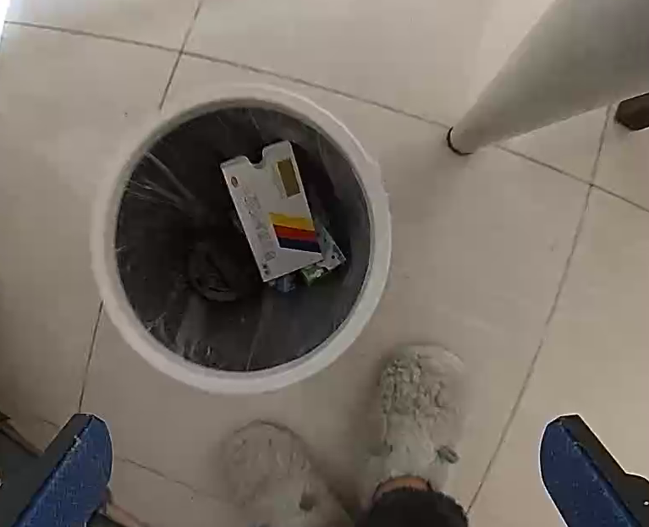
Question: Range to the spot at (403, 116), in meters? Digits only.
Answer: 0.663

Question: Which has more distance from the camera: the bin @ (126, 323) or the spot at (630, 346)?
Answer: spot at (630, 346)

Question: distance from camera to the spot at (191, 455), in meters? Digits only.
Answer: 0.718

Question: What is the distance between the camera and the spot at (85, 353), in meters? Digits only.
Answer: 0.724

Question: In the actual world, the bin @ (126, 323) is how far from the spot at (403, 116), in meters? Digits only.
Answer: 0.438

